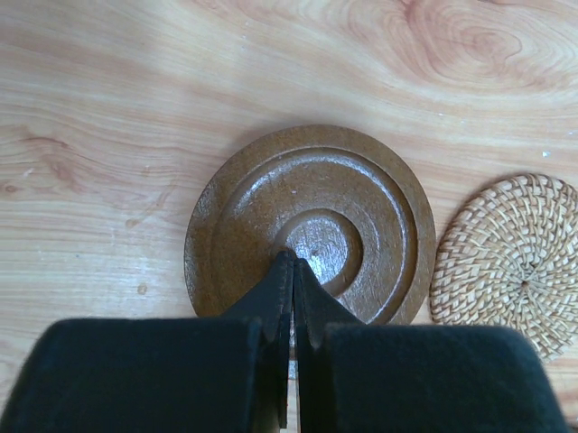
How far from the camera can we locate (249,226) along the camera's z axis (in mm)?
141

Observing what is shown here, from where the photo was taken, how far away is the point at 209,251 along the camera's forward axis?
0.455 ft

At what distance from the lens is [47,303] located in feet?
0.446

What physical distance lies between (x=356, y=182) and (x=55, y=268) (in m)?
0.124

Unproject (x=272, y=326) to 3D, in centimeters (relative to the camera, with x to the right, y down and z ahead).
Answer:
(-0.5, 2.3, 7.5)

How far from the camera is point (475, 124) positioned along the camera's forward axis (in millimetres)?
168

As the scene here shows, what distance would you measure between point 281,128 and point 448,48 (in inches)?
3.43

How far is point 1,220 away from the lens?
0.129 m

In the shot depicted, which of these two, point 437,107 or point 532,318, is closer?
point 437,107

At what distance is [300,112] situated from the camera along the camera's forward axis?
0.488 feet

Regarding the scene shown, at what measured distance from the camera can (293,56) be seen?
0.145 meters

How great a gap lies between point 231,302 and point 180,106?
0.266 feet

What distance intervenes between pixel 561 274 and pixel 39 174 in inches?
9.75

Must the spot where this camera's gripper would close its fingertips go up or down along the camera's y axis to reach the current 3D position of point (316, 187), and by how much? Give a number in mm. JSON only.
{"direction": "up", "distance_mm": 32}

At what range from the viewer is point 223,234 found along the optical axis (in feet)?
0.456

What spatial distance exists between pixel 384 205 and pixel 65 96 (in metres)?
0.131

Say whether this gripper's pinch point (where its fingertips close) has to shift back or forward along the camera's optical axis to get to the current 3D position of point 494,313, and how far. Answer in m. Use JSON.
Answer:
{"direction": "forward", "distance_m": 0.029}

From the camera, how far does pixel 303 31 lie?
0.474 feet

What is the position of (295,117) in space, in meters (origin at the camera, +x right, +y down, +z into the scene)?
(0.000, -0.043, 0.149)

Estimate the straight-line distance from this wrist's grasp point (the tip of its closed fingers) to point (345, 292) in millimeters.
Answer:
27

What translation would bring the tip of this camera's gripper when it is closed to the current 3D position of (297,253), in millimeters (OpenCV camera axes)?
(2, -4, -2)

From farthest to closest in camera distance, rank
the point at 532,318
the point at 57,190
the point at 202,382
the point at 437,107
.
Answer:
the point at 532,318 → the point at 437,107 → the point at 57,190 → the point at 202,382

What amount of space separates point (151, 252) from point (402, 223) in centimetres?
10.6

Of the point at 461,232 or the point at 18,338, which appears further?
the point at 461,232

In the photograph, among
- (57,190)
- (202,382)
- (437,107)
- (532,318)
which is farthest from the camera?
(532,318)

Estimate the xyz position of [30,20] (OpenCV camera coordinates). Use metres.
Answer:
(-0.093, -0.070, 0.123)

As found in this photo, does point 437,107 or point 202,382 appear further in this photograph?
point 437,107
